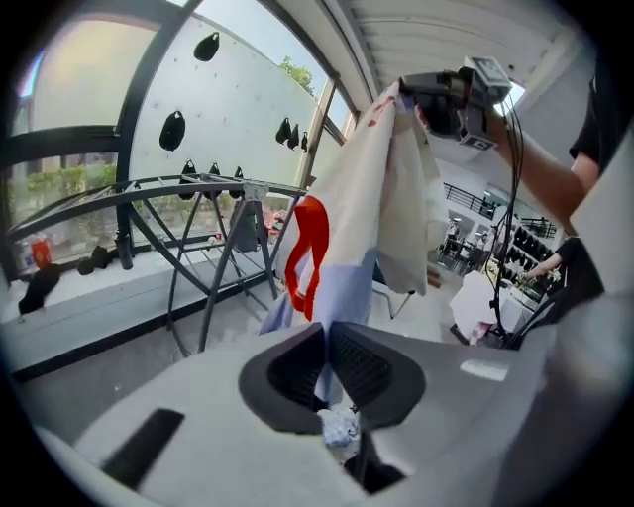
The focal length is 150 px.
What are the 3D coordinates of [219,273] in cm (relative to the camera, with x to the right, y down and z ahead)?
(-33.9, 7.4, 41.8)

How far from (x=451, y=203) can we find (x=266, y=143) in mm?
8828

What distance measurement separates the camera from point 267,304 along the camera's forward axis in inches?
46.06

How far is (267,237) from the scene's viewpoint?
1338mm

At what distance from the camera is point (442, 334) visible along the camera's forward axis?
1.330m

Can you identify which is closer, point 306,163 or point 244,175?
point 244,175

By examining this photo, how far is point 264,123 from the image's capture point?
1014 millimetres

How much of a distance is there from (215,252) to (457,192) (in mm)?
9601

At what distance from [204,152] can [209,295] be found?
3.272 ft

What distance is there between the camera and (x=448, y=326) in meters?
1.469

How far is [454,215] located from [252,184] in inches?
365.86

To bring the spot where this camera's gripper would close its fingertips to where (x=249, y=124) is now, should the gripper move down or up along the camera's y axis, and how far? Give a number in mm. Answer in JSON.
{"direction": "up", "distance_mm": 1073}

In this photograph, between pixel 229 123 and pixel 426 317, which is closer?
pixel 229 123

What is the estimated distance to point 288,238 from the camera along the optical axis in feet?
4.381

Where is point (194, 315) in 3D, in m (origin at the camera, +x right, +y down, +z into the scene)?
(-0.908, 0.450, 0.800)

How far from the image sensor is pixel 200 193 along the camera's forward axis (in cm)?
57.2

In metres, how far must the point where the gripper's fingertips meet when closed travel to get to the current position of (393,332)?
1.513

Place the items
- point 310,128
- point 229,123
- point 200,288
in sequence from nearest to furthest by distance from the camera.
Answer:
1. point 200,288
2. point 229,123
3. point 310,128

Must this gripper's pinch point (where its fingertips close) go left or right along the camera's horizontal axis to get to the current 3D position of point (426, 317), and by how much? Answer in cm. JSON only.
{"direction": "right", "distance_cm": 124.4}

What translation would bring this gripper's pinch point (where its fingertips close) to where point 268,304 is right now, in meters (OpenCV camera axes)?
(-0.481, 0.398, 1.063)

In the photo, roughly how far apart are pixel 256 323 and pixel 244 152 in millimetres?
1352

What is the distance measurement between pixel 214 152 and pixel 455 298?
8.838 ft

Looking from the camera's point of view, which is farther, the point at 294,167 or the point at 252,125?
the point at 294,167

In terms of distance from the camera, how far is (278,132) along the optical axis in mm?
1180

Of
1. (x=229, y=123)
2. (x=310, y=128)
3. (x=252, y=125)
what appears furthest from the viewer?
(x=310, y=128)

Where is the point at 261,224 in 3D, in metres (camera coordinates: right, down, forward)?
(-0.228, -0.094, 0.502)

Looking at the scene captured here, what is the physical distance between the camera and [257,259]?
1.216 m
